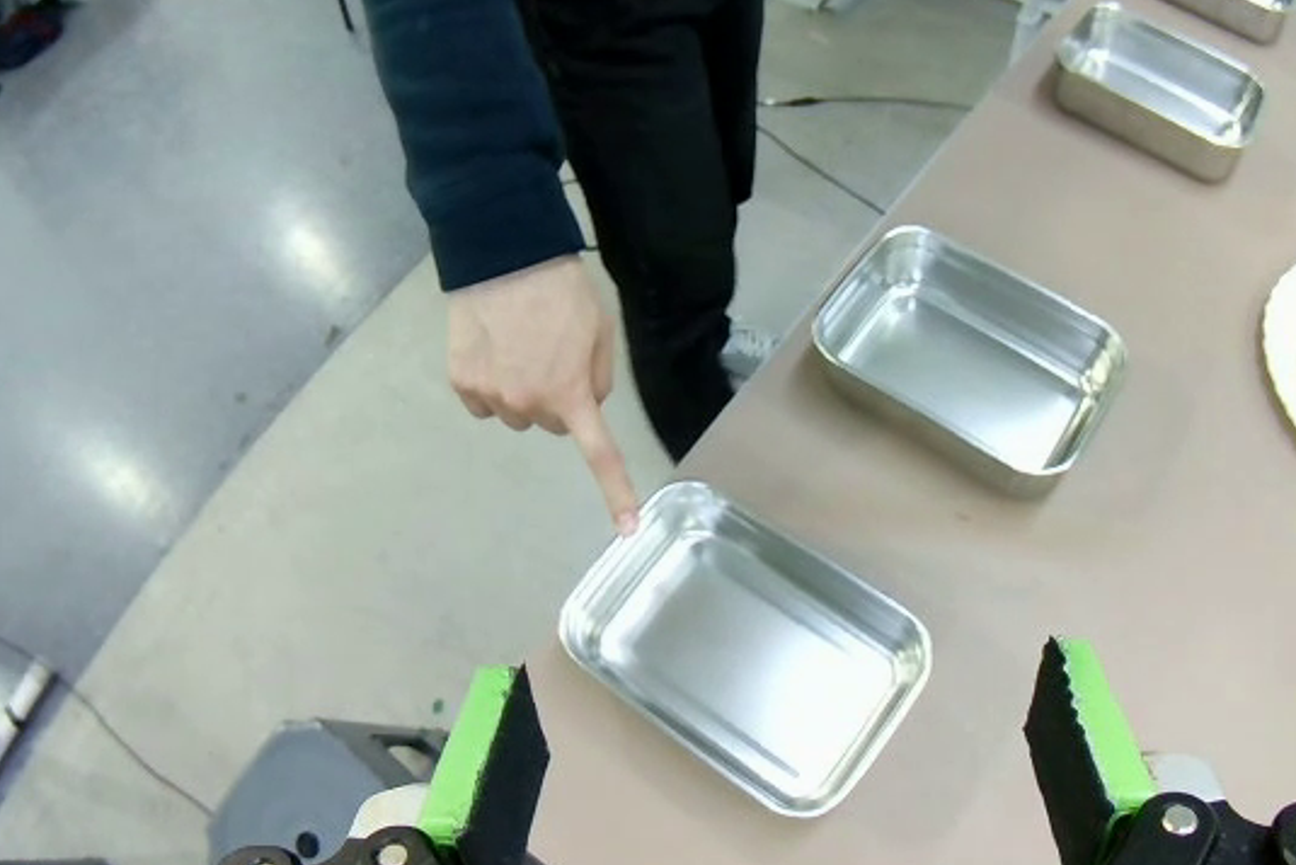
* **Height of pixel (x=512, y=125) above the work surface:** 22.7 cm
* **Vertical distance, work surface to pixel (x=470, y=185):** 21.8 cm
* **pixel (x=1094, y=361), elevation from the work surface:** 2.4 cm
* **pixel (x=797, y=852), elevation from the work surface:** 0.0 cm
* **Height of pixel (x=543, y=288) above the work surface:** 17.4 cm
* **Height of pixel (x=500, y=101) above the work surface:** 23.8 cm
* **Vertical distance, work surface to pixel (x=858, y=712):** 0.0 cm
